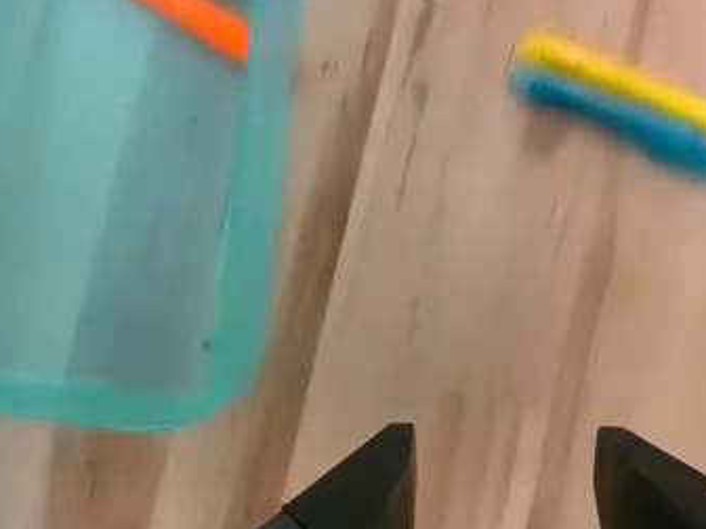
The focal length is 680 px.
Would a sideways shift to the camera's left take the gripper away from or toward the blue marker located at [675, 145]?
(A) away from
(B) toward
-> A
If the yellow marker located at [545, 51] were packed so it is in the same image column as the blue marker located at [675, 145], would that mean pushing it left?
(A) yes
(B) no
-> B
